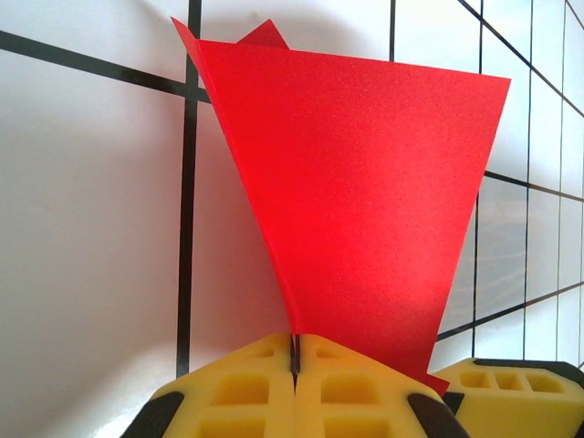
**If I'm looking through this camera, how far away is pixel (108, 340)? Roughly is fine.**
9 cm.

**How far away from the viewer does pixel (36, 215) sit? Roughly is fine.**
8 cm.

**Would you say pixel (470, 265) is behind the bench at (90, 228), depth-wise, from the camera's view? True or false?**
True.

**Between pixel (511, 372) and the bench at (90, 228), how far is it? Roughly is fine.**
16 cm.

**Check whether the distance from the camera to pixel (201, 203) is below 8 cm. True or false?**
False.

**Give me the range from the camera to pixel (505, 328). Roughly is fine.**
27 cm.

